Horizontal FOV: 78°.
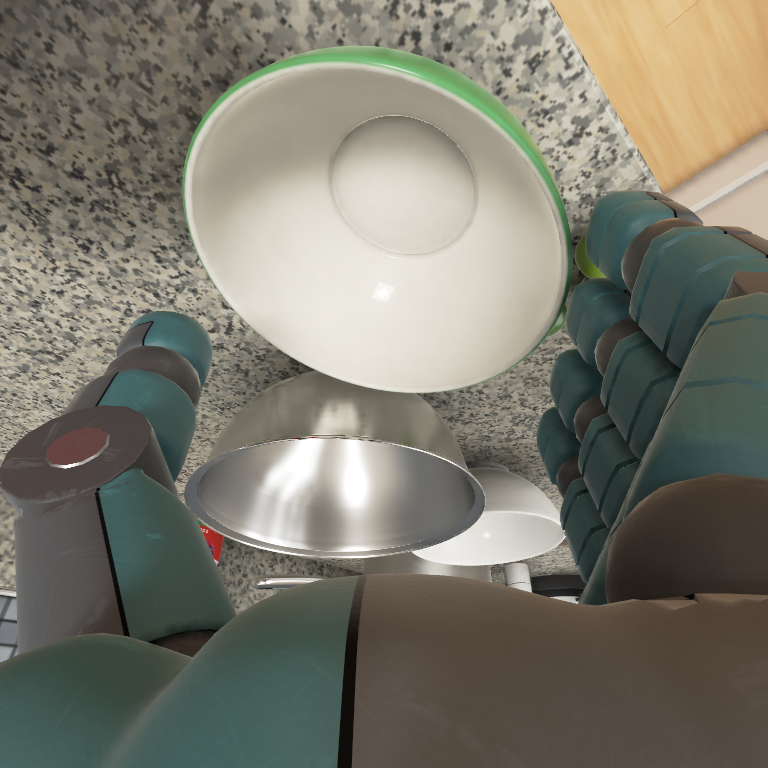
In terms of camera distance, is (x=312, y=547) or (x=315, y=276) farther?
(x=312, y=547)

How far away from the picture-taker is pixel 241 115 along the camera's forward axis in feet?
0.54

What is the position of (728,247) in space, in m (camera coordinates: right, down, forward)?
(0.072, -0.029, 0.100)

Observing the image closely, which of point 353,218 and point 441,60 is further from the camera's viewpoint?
point 353,218

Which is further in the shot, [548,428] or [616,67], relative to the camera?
[616,67]

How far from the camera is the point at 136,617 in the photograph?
0.08 metres

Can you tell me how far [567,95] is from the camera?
20.4 cm

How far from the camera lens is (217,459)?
0.27 m

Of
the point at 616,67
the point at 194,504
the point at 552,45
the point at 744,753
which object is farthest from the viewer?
the point at 616,67

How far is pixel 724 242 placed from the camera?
0.336 ft

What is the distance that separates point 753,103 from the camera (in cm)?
101.4

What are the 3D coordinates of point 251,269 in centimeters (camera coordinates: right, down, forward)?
(-6.3, -5.4, 22.5)

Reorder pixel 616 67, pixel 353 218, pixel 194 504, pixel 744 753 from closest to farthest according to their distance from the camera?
pixel 744 753, pixel 353 218, pixel 194 504, pixel 616 67

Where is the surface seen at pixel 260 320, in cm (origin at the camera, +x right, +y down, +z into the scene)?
(-6.0, -3.1, 23.1)

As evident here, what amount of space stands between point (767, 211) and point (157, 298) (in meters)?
1.21

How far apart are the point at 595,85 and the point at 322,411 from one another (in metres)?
0.20

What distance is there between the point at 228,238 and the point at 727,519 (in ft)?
0.68

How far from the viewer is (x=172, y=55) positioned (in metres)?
0.19

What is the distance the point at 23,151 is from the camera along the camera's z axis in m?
0.22

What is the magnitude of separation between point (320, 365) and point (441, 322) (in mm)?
66

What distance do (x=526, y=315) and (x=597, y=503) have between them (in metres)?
0.09

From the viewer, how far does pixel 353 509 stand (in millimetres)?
417

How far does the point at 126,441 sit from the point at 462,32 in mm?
191
